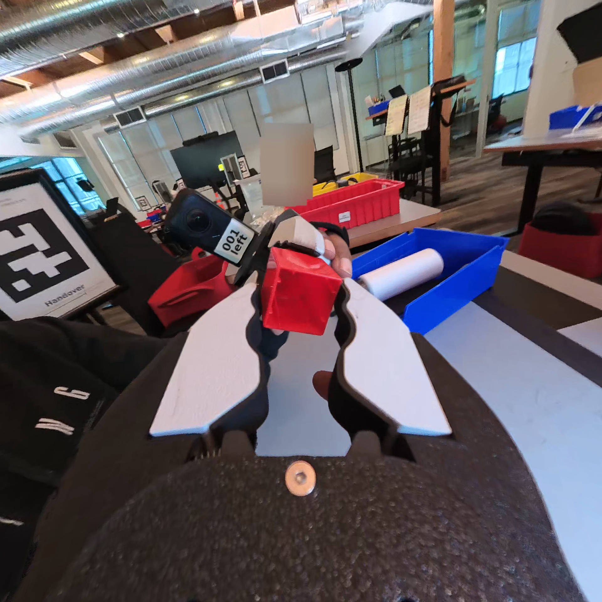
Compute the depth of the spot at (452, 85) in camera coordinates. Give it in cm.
258.9 cm
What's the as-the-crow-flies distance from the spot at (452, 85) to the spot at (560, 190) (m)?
1.564 m
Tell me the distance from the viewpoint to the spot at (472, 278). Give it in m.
0.465 m
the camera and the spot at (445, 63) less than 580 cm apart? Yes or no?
Yes
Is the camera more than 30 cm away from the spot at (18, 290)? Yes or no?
Yes
